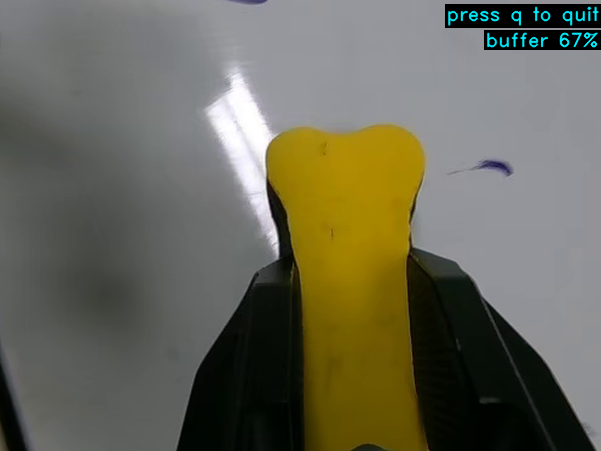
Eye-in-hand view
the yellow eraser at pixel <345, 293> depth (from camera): 9.4 centimeters
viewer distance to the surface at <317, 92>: 14.1 centimeters
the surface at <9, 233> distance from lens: 12.1 centimeters
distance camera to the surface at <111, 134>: 13.1 centimeters
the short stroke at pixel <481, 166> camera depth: 13.6 centimeters
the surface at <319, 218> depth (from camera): 10.1 centimeters
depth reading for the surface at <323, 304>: 9.3 centimeters
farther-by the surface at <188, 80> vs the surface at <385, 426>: 5.2 centimeters
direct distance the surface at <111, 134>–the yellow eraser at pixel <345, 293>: 8.1 centimeters
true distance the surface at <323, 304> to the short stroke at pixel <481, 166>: 7.1 centimeters
